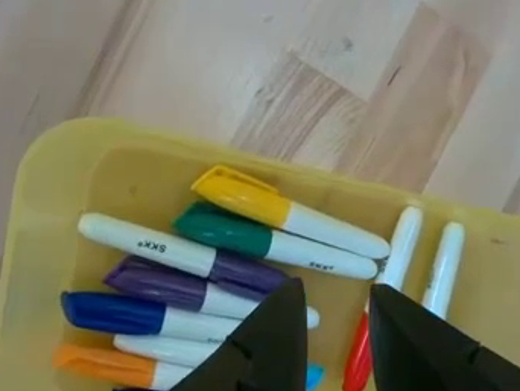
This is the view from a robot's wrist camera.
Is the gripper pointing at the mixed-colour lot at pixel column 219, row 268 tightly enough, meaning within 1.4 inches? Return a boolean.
False
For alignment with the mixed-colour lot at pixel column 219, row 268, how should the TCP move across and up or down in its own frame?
You'd move 4.1 centimetres to the left and 2.7 centimetres down.
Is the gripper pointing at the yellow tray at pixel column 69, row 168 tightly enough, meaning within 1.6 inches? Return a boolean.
False
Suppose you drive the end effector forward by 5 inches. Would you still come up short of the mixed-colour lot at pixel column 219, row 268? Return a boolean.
False
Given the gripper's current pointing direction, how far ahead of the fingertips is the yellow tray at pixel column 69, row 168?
I'd say 8.0 centimetres.
